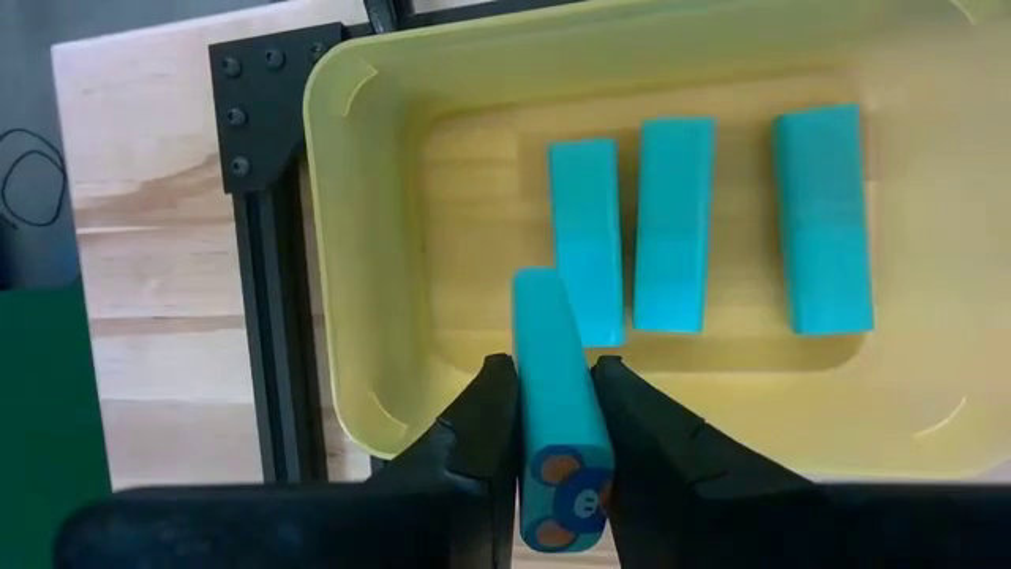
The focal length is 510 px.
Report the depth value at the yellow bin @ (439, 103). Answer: Roughly 19.8 centimetres.
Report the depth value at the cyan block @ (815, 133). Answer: Roughly 16.7 centimetres.
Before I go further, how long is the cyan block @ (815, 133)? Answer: About 7.5 centimetres, I think.
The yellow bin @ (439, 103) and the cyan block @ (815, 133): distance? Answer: Close to 13.4 centimetres.
